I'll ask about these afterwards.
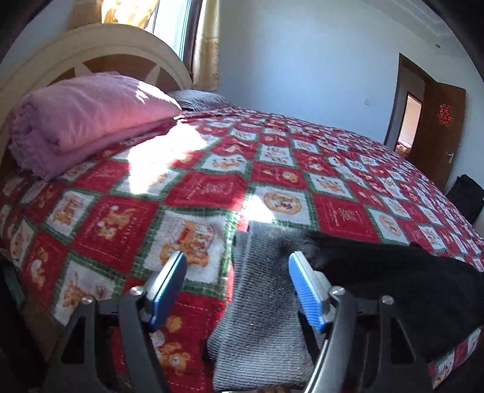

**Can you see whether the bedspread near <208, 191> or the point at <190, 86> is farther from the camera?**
point at <190, 86>

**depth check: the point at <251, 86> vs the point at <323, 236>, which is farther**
point at <251, 86>

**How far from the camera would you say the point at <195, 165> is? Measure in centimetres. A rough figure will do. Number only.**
30

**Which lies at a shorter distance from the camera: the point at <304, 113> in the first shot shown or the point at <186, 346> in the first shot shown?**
point at <186, 346> in the first shot shown

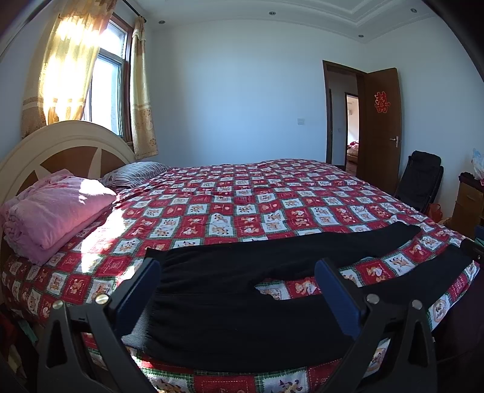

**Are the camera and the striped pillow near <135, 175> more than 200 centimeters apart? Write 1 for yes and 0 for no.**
0

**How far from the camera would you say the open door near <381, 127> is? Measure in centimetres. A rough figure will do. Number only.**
190

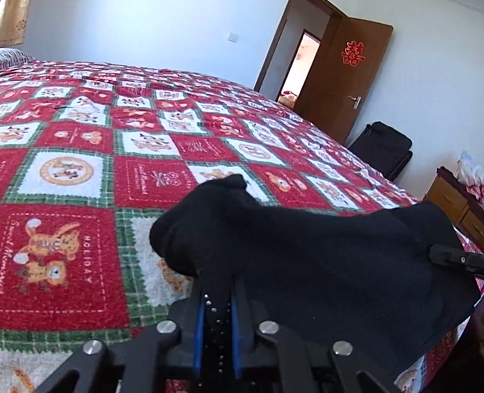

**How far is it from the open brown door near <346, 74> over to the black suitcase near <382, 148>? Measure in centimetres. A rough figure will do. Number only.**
99

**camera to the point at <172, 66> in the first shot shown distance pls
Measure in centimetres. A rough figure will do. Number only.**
100

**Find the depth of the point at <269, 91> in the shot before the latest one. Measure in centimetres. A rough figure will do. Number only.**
210

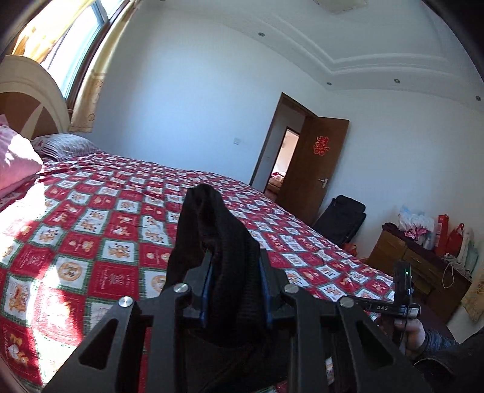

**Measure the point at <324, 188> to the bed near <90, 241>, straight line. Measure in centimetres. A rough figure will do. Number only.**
278

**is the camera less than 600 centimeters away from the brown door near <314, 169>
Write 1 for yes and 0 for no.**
1

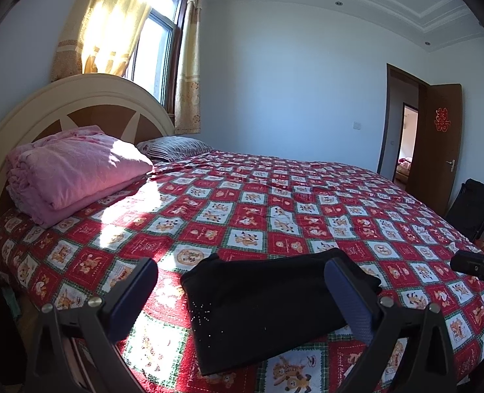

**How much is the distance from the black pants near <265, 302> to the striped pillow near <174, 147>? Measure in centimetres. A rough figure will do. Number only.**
117

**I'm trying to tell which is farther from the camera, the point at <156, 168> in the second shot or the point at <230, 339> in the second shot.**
point at <156, 168> in the second shot

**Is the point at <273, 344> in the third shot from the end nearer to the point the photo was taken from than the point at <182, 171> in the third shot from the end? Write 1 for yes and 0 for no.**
1

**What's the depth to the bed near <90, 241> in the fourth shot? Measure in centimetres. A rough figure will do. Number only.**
32

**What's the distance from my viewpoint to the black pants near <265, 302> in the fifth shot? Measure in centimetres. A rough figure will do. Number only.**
25

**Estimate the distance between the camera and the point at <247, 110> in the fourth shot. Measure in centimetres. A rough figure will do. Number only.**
239

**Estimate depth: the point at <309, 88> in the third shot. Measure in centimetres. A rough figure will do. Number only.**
284

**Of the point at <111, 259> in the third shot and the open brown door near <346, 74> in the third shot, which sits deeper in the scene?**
open brown door near <346, 74> in the third shot

